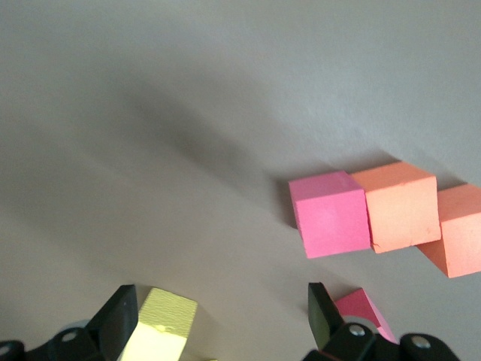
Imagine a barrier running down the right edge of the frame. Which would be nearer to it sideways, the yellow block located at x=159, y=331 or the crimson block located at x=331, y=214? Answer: the crimson block
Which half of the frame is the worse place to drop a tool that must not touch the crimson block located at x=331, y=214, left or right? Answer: right
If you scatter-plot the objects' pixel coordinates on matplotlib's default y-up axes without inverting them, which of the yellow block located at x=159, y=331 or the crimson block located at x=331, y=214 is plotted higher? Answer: the yellow block
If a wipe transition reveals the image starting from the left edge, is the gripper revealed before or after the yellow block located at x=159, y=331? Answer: after
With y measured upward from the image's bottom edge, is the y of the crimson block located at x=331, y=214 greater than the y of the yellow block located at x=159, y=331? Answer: yes
